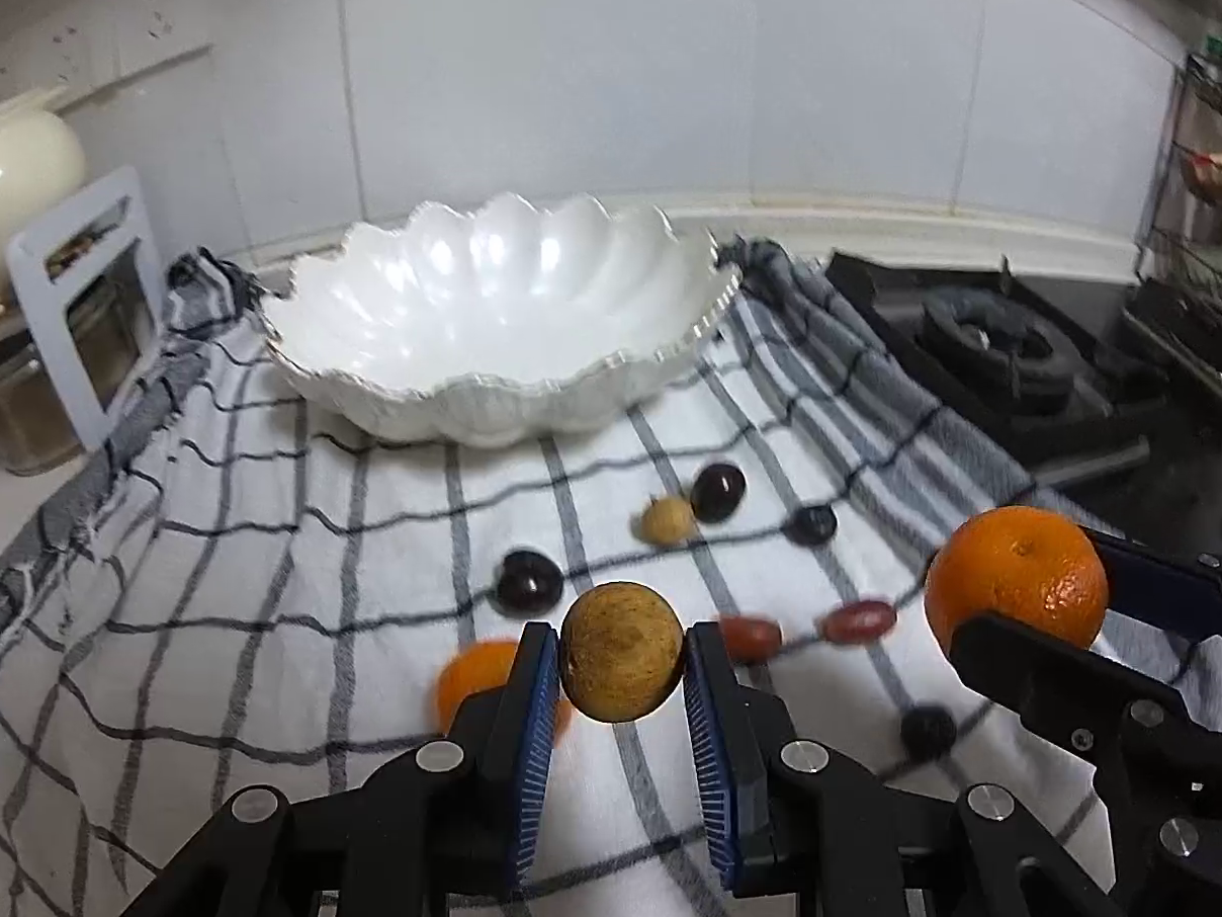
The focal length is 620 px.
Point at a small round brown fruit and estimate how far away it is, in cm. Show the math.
Pixel: (618, 636)
Endpoints: (621, 582), (621, 721)
Apparent size = 721 - 582 = 139 px
Actual size ~ 2.7 cm
Depth = focal length * actual size / apparent size = 620 * 2.7 / 139 = 12.0 cm
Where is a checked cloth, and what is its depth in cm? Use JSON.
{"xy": [242, 599], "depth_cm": 24.4}
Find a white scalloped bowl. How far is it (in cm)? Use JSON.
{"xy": [512, 321], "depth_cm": 42.4}
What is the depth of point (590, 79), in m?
0.421
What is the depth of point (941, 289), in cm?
39.1
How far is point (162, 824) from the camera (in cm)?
16.0
